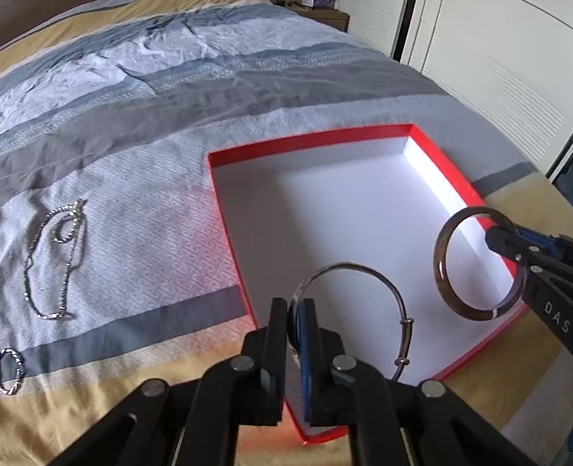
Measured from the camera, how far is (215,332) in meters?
0.171

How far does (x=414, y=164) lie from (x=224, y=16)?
34.21 inches

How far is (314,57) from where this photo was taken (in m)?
0.470

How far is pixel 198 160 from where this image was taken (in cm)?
25.6

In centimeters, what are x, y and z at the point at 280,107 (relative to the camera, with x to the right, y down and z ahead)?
(-0.8, -14.7, 31.7)

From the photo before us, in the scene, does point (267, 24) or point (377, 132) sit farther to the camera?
point (267, 24)

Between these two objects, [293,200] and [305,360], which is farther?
[293,200]

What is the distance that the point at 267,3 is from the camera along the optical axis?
0.922 meters

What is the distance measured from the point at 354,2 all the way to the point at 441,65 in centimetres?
69.8

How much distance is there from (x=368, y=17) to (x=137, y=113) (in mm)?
1477

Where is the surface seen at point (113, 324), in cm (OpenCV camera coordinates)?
(-11.9, 6.2, 16.4)

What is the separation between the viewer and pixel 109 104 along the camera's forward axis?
33.6 cm

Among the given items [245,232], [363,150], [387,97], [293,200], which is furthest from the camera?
[387,97]

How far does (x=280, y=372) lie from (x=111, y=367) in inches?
5.56

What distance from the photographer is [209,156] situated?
0.688ft

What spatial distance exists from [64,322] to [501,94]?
1283 millimetres

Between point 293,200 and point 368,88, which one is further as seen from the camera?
point 368,88

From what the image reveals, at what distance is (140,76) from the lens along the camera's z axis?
398 mm

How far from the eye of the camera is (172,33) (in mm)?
583

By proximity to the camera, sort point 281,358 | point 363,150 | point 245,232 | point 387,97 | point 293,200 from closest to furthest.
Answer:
point 281,358 < point 245,232 < point 293,200 < point 363,150 < point 387,97

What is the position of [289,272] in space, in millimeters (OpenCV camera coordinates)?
(2, 28, 201)

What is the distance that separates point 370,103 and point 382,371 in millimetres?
324

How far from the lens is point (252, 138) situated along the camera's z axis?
11.14 inches
